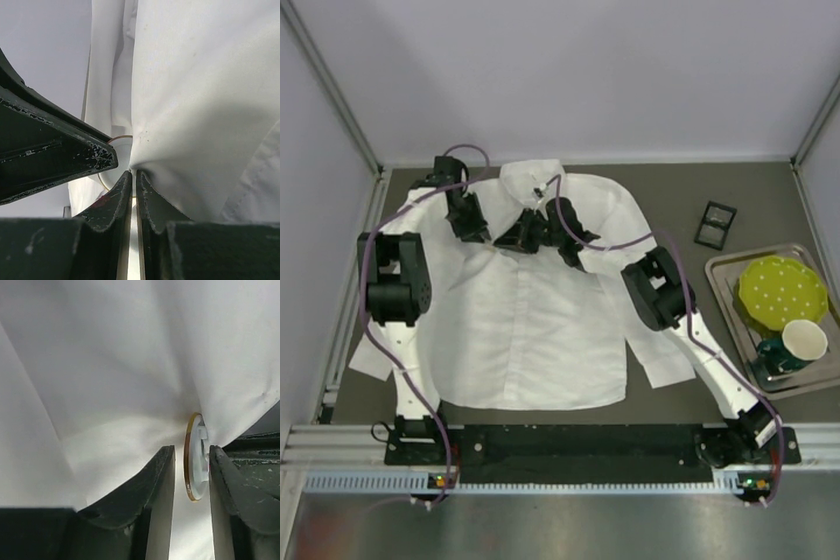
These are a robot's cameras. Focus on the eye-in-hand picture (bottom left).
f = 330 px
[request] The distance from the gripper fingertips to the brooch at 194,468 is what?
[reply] 1.0 cm
